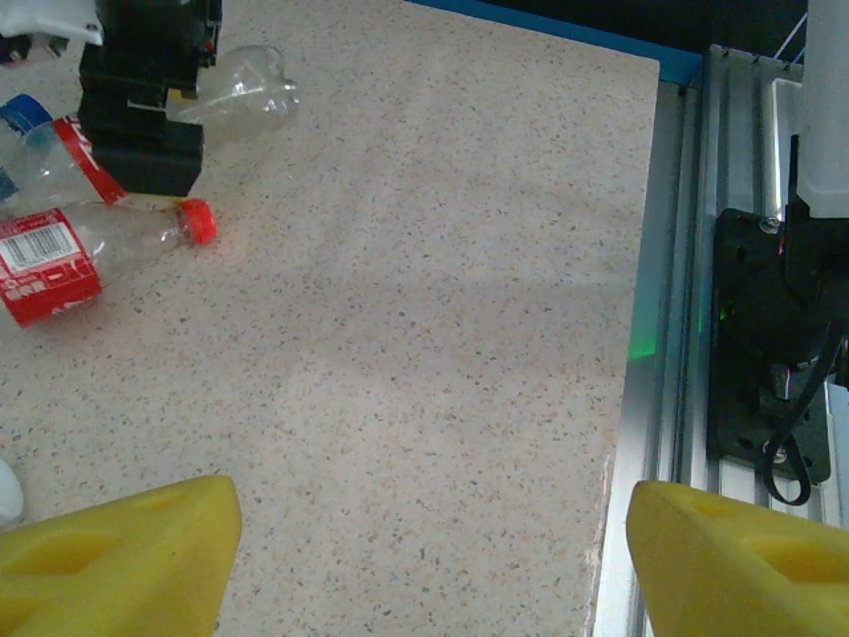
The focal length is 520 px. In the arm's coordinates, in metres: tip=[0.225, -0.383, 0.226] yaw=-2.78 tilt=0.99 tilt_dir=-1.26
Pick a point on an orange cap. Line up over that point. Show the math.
Orange cap: pixel (195, 209)
Going straight down, the gripper lands at: (404, 576)
Error right in the image ≈ -0.149 m
Error up in the image ≈ 0.222 m
Image right, in the arm's axes = (cos(yaw), sin(yaw)) = (cos(-2.78), sin(-2.78)) = (-0.935, -0.354)
Image up, in the arm's axes = (-sin(yaw), cos(yaw)) = (0.354, -0.935)
Move = error right * image right + error up * image up = -0.149 * (-0.935, -0.354) + 0.222 * (0.354, -0.935) = (0.218, -0.155) m
New position = tip + move = (0.225, -0.383) + (0.218, -0.155) = (0.443, -0.538) m
Length of the move = sqrt(0.218^2 + (-0.155)^2) = 0.267 m
Lined up before the move (within 0.02 m)? 0.267 >= 0.02, so no
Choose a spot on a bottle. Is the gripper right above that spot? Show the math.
Bottle: pixel (60, 255)
Going straight down, the gripper lands at: (404, 576)
Error right in the image ≈ -0.202 m
Error up in the image ≈ 0.158 m
Image right, in the arm's axes = (cos(yaw), sin(yaw)) = (cos(-2.78), sin(-2.78)) = (-0.935, -0.354)
Image up, in the arm's axes = (-sin(yaw), cos(yaw)) = (0.354, -0.935)
Move = error right * image right + error up * image up = -0.202 * (-0.935, -0.354) + 0.158 * (0.354, -0.935) = (0.245, -0.076) m
New position = tip + move = (0.225, -0.383) + (0.245, -0.076) = (0.470, -0.459) m
Length of the move = sqrt(0.245^2 + (-0.076)^2) = 0.257 m
Lined up (within 0.02 m)? 0.257 >= 0.02, so no
